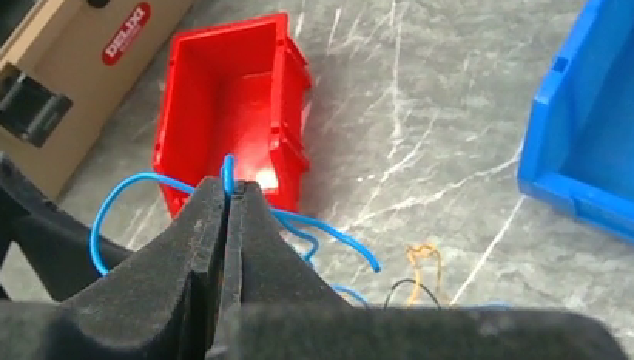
**Question:** If I'm looking through this camera, how far away is the spot at column 580, row 306?
A) 0.507 m
B) 1.015 m
**Answer:** A) 0.507 m

**Question:** Which of the spot at column 471, row 64 and the spot at column 227, row 255 is at the front, depth-wise?
A) the spot at column 227, row 255
B) the spot at column 471, row 64
**Answer:** A) the spot at column 227, row 255

**Question:** Looking at this photo, would you say the spot at column 144, row 71 is nearer to the camera than the spot at column 11, row 122?
A) Yes
B) No
**Answer:** B) No

**Question:** How far is the spot at column 594, row 74 from me, looking through this camera?
A) 0.144 m
B) 0.523 m
C) 0.275 m
**Answer:** B) 0.523 m

**Question:** Does the gap between the lens and the spot at column 84, row 212 exceed 1 m?
A) No
B) Yes
**Answer:** A) No

**Question:** what's the real distance the spot at column 471, row 64 to the spot at column 594, row 74
A) 0.057 m
B) 0.235 m
C) 0.116 m
D) 0.477 m
**Answer:** C) 0.116 m

